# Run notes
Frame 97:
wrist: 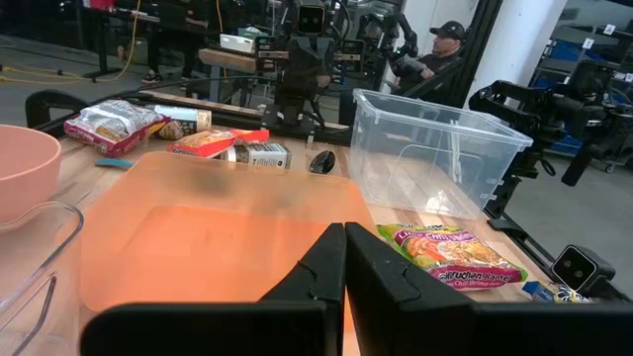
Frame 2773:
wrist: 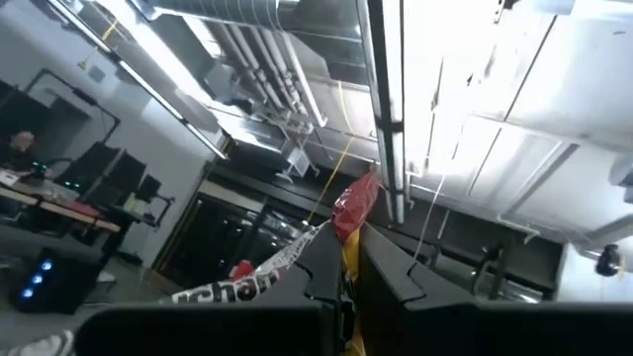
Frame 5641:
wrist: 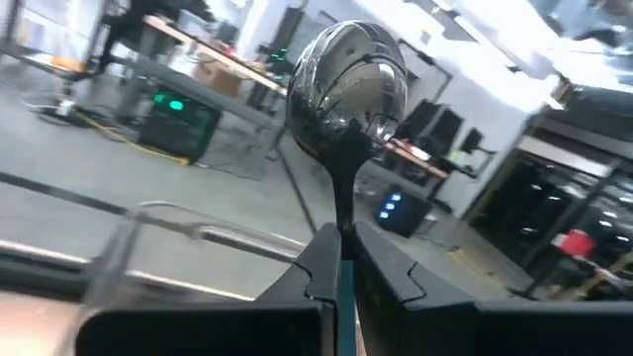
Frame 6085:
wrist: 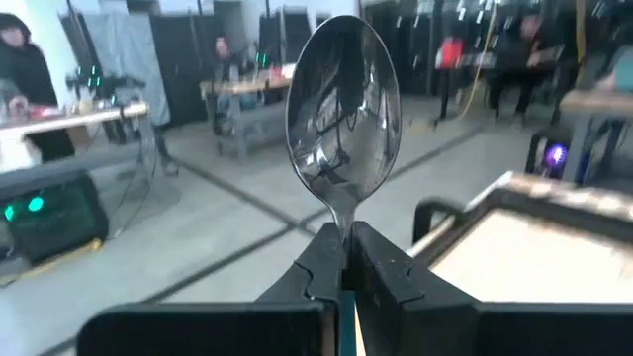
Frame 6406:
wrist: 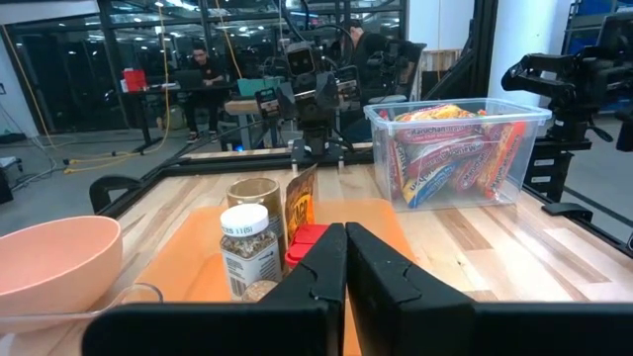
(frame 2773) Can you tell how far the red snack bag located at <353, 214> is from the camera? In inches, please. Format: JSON {"value_in": 3.7}
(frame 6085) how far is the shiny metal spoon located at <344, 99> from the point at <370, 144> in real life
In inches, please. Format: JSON {"value_in": 0.7}
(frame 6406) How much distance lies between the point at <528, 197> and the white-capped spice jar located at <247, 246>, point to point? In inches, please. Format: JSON {"value_in": 19.3}
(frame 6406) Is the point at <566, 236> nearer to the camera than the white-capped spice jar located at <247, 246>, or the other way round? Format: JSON {"value": "white-capped spice jar located at <247, 246>"}
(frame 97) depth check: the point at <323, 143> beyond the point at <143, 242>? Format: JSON {"value": true}
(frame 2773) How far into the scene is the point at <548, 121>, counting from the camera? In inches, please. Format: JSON {"value_in": 100.2}
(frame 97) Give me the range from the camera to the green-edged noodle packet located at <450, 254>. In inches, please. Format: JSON {"value_in": 13.6}
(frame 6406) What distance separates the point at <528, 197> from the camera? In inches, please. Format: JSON {"value_in": 21.3}
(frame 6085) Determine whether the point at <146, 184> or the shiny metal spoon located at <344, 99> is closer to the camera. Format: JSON {"value": "shiny metal spoon located at <344, 99>"}
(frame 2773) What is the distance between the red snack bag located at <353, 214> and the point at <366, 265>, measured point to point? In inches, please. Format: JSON {"value_in": 0.7}
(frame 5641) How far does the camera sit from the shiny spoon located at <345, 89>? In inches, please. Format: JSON {"value_in": 3.8}
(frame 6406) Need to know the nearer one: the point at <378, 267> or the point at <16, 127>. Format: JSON {"value": "point at <378, 267>"}
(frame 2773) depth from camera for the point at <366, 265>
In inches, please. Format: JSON {"value_in": 3.1}
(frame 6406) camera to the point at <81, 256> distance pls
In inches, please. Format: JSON {"value_in": 15.3}
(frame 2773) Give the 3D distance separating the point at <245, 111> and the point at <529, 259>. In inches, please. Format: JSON {"value_in": 159.1}
